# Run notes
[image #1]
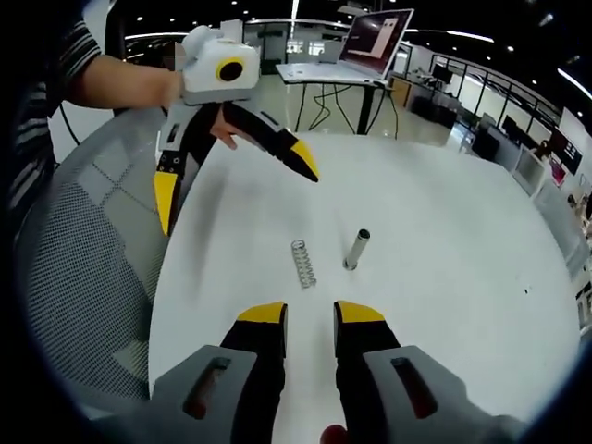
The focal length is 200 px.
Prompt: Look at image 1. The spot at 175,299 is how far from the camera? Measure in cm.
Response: 16.5 cm.

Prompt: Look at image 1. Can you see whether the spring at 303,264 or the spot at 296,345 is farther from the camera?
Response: The spring at 303,264 sits farther back.

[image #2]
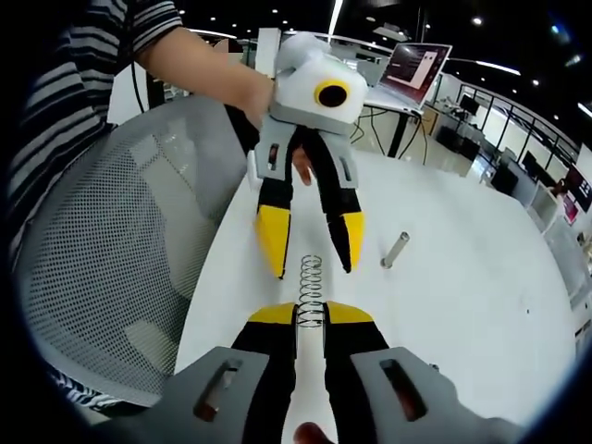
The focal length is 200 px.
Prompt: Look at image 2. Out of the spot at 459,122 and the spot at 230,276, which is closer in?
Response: The spot at 230,276 is closer to the camera.

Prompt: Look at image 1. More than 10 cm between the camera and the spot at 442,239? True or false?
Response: true

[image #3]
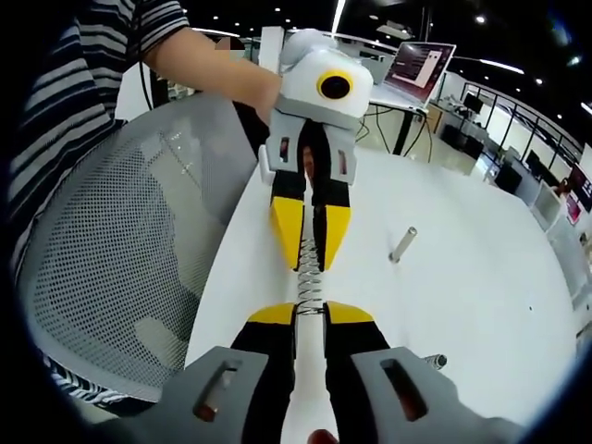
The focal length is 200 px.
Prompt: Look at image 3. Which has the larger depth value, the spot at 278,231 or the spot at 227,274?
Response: The spot at 227,274, I'd say.

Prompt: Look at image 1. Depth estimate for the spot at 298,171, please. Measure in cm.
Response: It's roughly 21.0 cm from the lens.

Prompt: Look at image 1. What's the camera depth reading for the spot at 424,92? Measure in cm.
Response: 325.8 cm or so.

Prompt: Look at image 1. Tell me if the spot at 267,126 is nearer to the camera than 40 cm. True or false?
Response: true

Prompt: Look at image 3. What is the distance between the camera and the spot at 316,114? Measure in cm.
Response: I'd say 14.9 cm.

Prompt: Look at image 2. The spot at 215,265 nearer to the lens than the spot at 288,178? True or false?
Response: false

